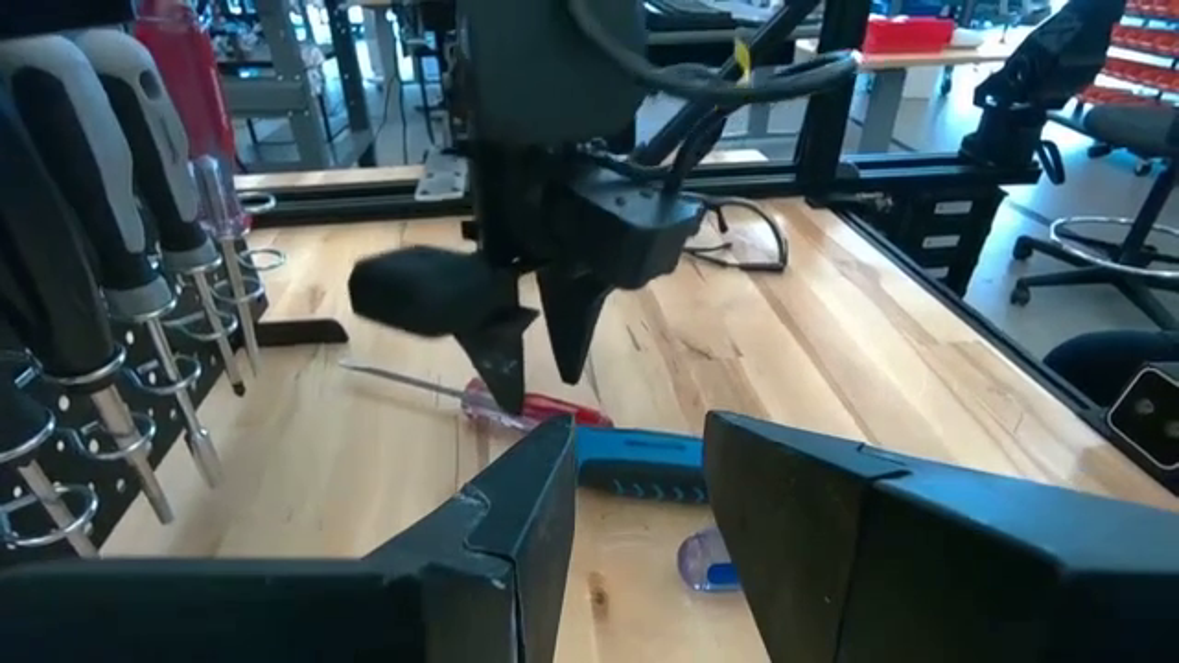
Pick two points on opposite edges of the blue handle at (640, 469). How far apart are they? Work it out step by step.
Physical size ≈ 3.5 cm
Edge pixels: (638, 498), (644, 430)
Size in the image = sqrt((644 - 638)^2 + (498 - 430)^2) = 68 px
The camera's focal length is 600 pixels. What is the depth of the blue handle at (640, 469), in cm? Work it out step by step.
Distance = focal length * physical size / size in the image = 600 * 3.5 / 68 = 30.9 cm
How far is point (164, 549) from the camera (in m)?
0.29
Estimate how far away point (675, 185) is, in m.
0.29
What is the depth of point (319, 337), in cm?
44.2
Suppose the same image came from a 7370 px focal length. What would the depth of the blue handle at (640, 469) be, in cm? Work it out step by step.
Distance = focal length * physical size / size in the image = 7370 * 3.5 / 68 = 379.3 cm
